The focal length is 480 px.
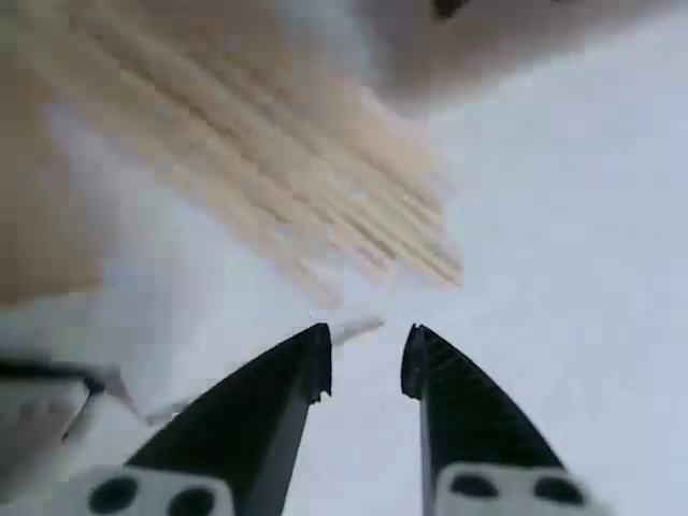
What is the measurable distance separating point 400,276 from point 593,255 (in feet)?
0.401

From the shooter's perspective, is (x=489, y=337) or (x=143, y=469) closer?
(x=143, y=469)

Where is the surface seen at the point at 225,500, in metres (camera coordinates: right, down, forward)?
(-0.019, 0.035, 0.071)

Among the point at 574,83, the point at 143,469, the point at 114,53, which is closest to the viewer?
the point at 143,469

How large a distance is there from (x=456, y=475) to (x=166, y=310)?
0.163 meters

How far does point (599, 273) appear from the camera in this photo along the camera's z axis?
0.930ft

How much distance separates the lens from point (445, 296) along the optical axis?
0.252 meters

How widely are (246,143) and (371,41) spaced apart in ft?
0.246

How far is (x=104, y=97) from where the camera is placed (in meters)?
0.190

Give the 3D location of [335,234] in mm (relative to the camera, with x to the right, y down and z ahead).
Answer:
(-8, -11, 227)

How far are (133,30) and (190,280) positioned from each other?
10.1 centimetres

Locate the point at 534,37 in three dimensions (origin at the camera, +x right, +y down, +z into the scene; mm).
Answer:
(93, -113, 249)

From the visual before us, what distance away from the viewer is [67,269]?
0.194 m

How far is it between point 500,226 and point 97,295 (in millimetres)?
194

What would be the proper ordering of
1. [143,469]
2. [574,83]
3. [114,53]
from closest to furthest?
[143,469] < [114,53] < [574,83]

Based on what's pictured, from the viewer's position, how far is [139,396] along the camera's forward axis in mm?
209

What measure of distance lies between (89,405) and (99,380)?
0.038 ft

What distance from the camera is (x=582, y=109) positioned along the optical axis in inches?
10.50

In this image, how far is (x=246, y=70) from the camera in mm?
204

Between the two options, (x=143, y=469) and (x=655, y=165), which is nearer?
(x=143, y=469)

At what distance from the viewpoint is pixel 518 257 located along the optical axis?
0.264 metres

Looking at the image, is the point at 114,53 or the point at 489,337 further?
the point at 489,337

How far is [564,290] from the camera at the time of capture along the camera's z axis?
10.91 inches
